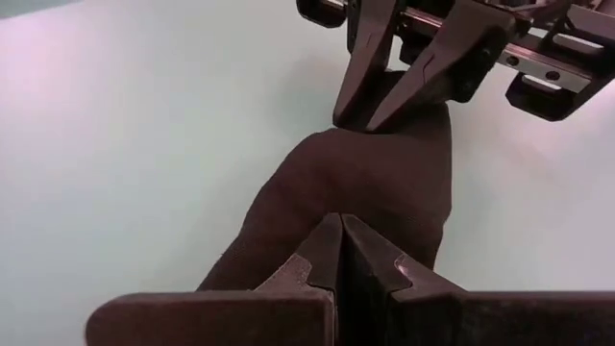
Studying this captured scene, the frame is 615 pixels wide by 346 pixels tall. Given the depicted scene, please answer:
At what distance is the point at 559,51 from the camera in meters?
0.16

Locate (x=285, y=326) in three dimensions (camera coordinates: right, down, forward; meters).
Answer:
(-0.003, 0.018, 0.036)

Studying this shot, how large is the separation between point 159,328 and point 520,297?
4.2 centimetres

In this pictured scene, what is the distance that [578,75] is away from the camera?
15.5 centimetres

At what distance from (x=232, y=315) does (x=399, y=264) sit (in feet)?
0.14

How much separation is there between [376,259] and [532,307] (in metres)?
0.04

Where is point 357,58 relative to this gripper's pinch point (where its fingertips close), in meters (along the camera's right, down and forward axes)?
(0.014, -0.078, 0.046)

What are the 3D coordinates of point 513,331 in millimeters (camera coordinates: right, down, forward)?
(24, 19, 37)

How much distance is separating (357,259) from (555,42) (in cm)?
16.6

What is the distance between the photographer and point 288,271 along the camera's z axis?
66 mm

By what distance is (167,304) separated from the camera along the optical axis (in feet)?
0.12

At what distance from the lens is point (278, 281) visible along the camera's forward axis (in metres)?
0.06

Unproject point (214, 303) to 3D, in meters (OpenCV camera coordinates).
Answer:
(-0.011, 0.015, 0.035)

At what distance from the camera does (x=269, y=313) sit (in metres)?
0.04

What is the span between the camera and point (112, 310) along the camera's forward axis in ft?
0.12

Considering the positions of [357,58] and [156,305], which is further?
[357,58]

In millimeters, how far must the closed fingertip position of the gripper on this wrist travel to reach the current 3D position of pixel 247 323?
75

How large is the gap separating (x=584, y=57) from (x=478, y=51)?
6.2 cm

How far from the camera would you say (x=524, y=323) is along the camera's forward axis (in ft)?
0.12

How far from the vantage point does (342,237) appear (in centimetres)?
8.8

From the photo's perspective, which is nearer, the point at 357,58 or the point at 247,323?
the point at 247,323

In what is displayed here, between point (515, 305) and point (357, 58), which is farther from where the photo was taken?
point (357, 58)

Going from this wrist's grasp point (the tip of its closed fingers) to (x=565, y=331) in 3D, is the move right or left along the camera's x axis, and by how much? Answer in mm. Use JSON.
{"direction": "right", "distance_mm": 20}

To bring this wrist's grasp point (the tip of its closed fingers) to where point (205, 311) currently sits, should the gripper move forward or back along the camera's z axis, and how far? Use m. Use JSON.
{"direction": "back", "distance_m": 0.074}
